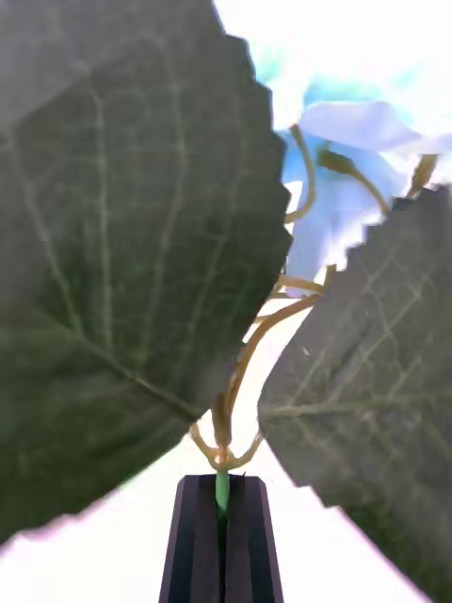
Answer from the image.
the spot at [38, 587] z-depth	35.1 cm
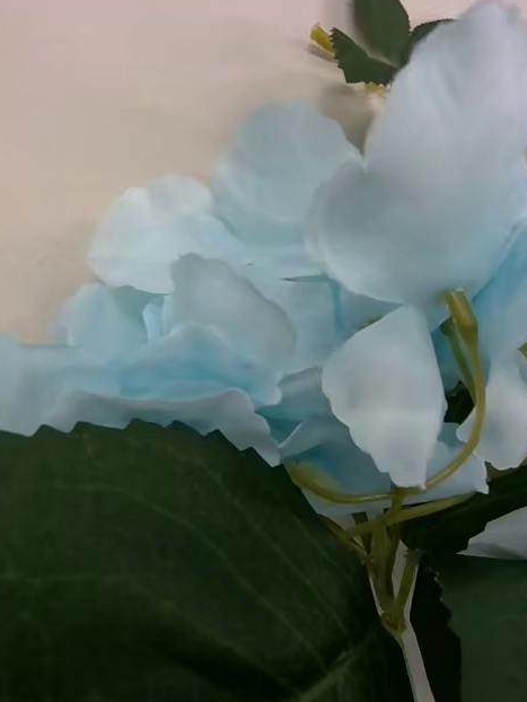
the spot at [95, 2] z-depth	13.4 cm
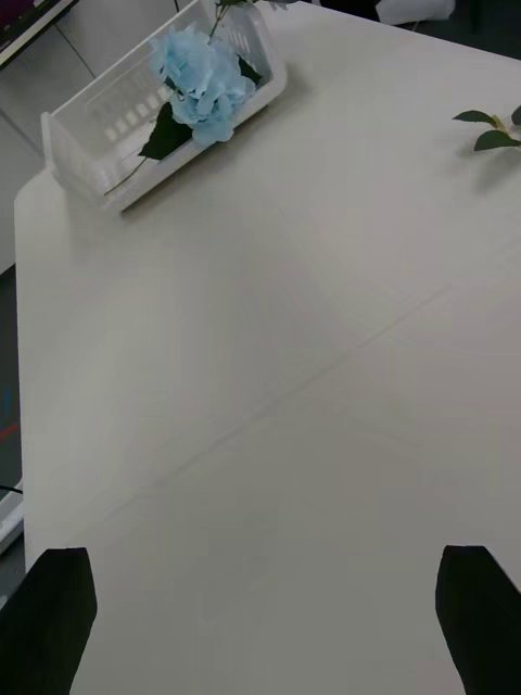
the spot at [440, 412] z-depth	31.6 cm
